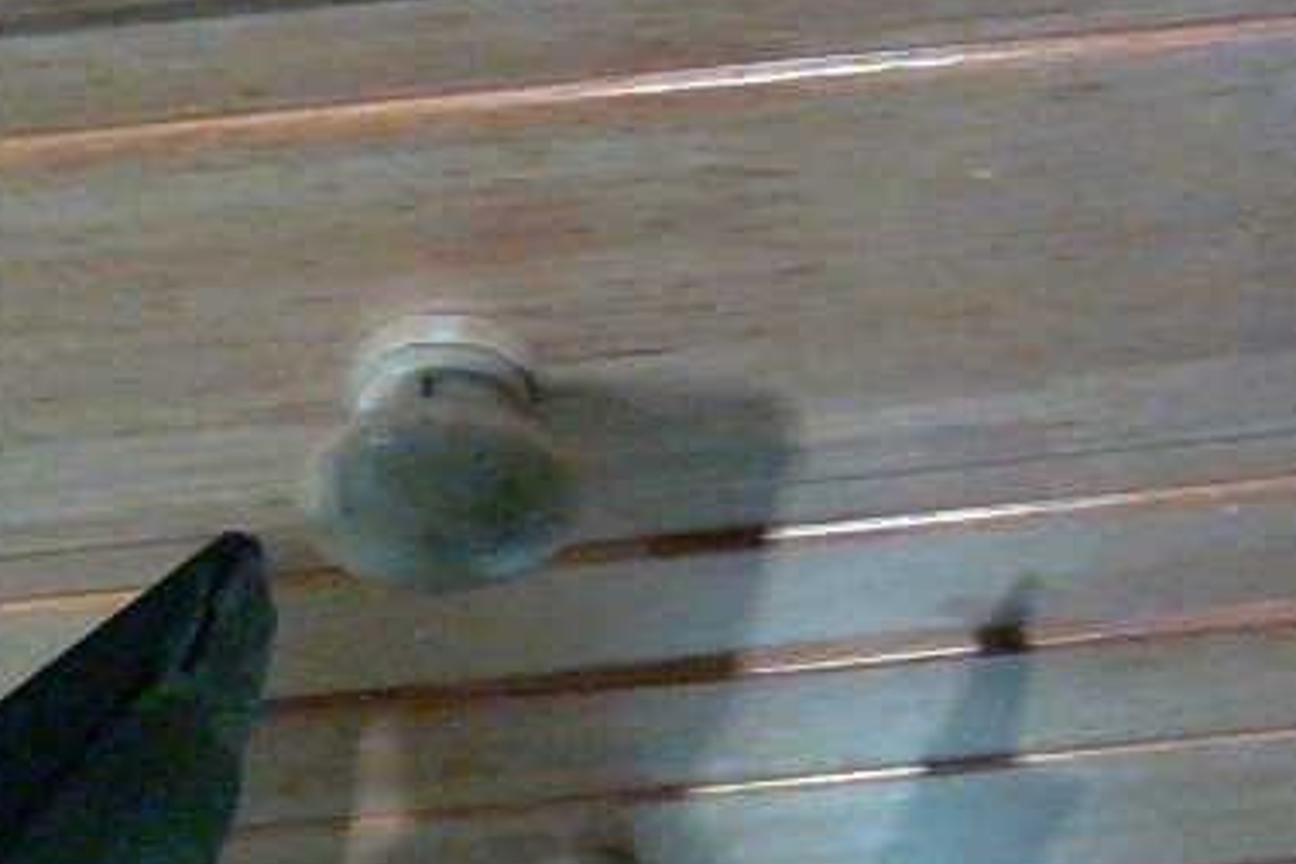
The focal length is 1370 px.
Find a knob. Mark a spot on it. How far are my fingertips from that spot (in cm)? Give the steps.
Where the fingertips would meet: at (808, 596), depth ≈ 10.2 cm
Knob: at (440, 492), depth ≈ 11.4 cm
Forward = object depth - fingertip depth = 11.4 - 10.2 = 1.2 cm
Right of the fingertips ≈ -2.9 cm
Down from the fingertips ≈ -0.6 cm
Total distance = √(forward² + right² + down²) = √(1.2² + (-2.9)² + (-0.6)²) = 3.2 cm
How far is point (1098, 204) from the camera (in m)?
0.11
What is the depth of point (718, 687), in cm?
17.5
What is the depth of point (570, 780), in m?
0.20
